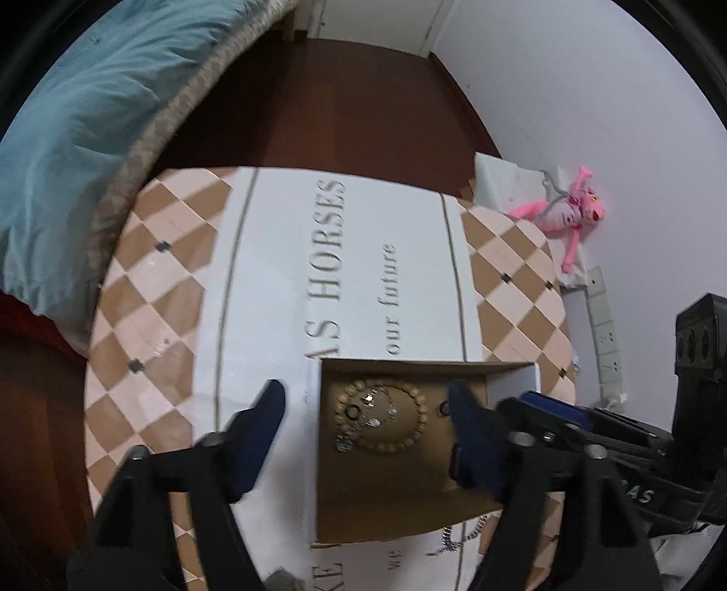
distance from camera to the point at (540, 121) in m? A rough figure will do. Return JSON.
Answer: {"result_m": 0.74}
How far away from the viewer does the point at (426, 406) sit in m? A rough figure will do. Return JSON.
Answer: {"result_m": 0.23}
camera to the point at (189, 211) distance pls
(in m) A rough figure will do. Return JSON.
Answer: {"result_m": 0.24}
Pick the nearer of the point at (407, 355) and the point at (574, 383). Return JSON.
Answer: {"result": "point at (407, 355)"}
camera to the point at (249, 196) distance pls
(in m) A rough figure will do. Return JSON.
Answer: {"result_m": 0.26}
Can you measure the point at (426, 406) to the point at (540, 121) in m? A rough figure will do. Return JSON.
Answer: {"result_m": 1.15}
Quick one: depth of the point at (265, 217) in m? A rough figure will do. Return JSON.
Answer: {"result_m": 0.26}
